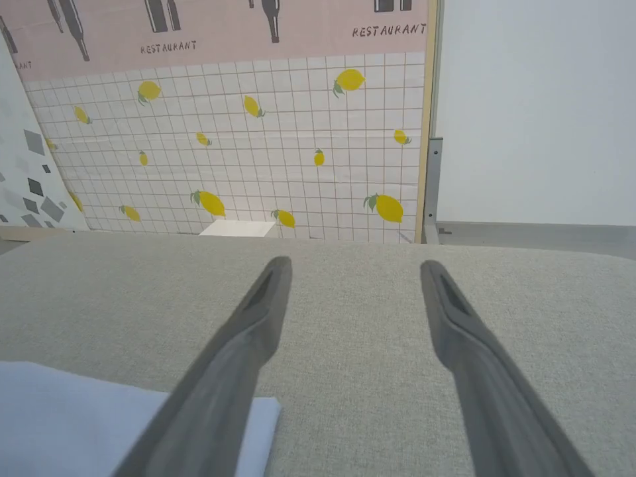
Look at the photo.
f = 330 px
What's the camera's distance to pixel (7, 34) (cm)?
The depth is 95.3 cm.

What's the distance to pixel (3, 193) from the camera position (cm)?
It's about 128.8 cm away.

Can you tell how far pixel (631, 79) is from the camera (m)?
0.756 m or so.

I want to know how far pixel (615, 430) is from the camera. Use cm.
20.8 cm from the camera.

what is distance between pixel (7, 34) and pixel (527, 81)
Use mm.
Somewhere around 1489 mm.

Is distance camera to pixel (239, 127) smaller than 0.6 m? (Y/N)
N

